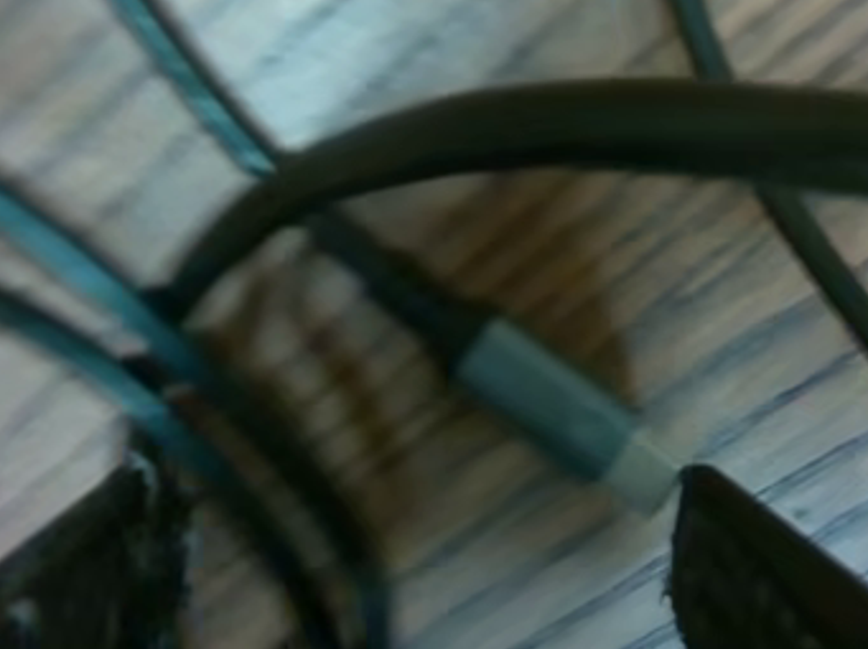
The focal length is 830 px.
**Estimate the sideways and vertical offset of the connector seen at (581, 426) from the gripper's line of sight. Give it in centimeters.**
1.8 to the right, 0.3 up

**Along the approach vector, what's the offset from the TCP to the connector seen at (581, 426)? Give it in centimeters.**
1.2

